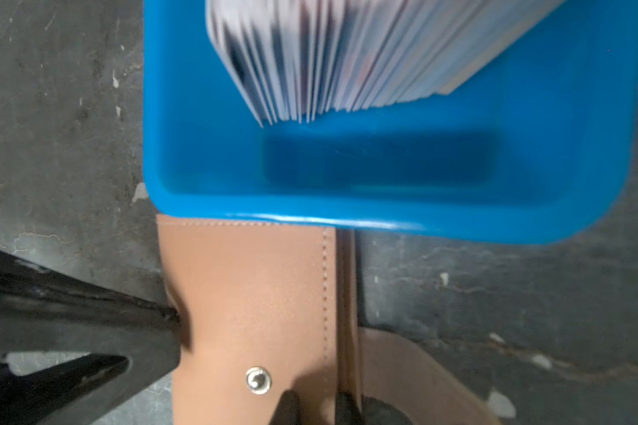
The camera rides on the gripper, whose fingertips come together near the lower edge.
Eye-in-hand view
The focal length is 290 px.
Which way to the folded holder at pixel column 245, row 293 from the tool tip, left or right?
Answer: Left.
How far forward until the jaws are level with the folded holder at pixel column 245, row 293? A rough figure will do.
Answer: ~2cm.
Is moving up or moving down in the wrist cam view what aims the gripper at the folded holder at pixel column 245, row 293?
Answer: Up.
